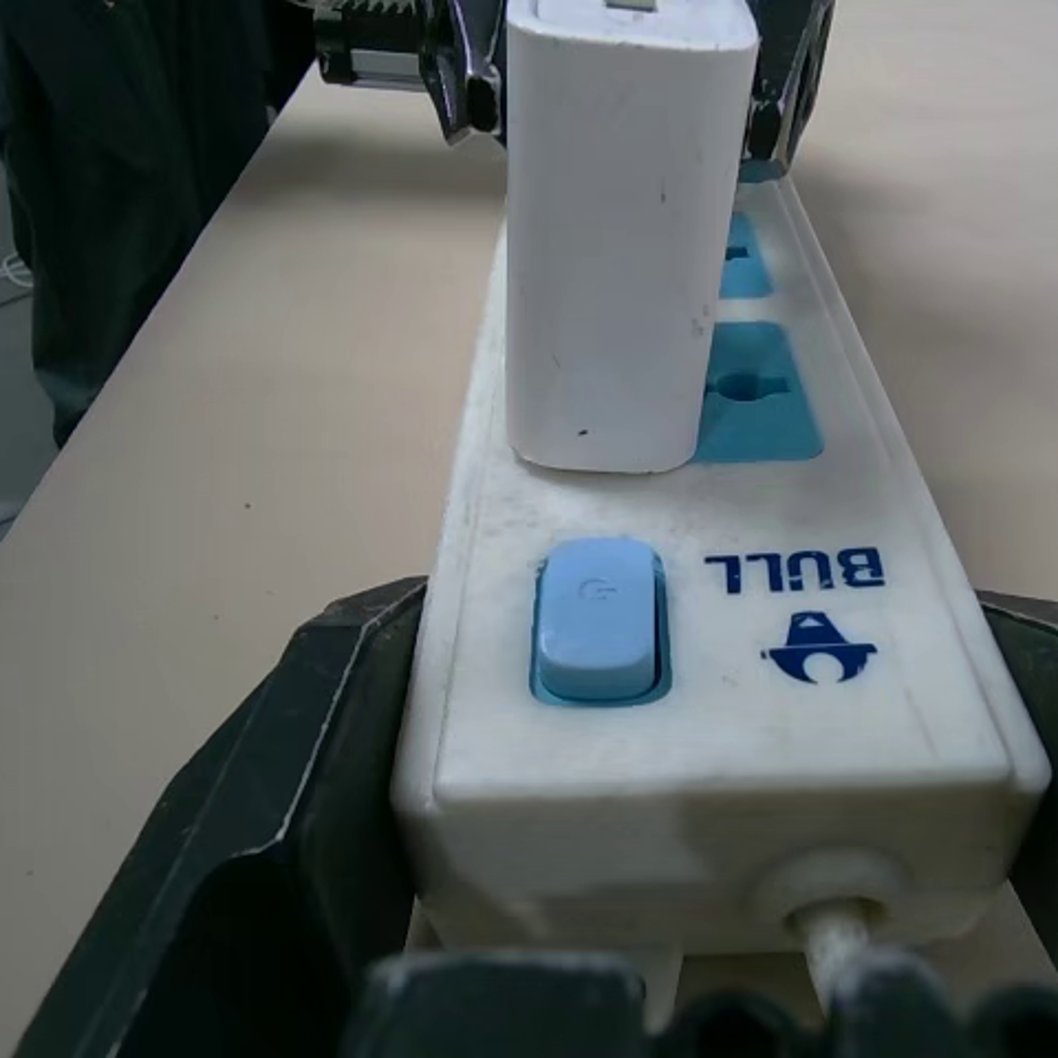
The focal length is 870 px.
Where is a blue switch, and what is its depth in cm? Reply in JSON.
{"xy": [596, 611], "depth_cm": 7.6}
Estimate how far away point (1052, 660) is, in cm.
7.6
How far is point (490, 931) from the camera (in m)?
0.08
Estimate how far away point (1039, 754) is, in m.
0.07
